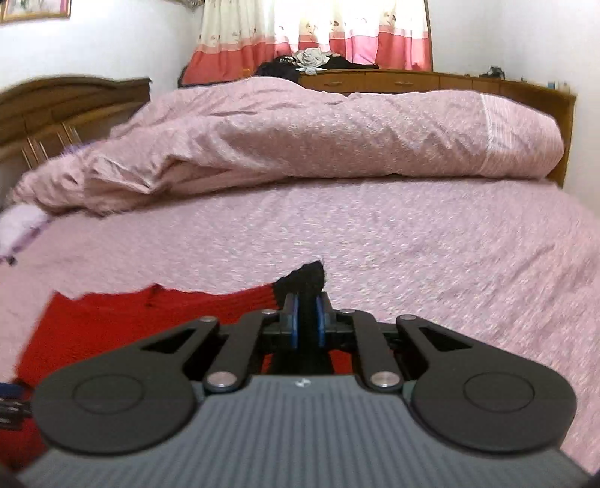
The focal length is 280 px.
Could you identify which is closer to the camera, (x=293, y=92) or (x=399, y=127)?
(x=399, y=127)

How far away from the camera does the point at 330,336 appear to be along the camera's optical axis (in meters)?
0.09

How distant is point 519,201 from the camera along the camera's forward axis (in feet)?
1.47

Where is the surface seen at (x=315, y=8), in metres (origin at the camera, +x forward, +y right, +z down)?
(2.035, 0.107, -2.125)

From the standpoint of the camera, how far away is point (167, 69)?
1982mm

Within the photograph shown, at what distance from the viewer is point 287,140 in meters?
0.56

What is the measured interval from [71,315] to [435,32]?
9.847ft

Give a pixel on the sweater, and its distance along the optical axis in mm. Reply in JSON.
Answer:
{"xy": [150, 319], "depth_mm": 283}

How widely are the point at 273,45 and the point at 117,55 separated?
1451 millimetres

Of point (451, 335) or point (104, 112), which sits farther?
point (104, 112)

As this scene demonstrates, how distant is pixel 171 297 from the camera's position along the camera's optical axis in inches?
12.80

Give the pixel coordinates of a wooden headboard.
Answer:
(56, 98)

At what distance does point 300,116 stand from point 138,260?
0.44 m

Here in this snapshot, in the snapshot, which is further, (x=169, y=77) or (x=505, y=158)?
(x=169, y=77)

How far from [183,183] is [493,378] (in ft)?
2.20

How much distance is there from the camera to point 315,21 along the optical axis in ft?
6.96

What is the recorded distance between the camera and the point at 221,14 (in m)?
1.99

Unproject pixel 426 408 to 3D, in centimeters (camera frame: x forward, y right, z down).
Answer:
(4.4, 2.5, 3.6)

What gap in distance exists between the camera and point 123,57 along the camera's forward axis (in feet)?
4.78

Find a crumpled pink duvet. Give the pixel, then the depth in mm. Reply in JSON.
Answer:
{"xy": [338, 131], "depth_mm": 549}
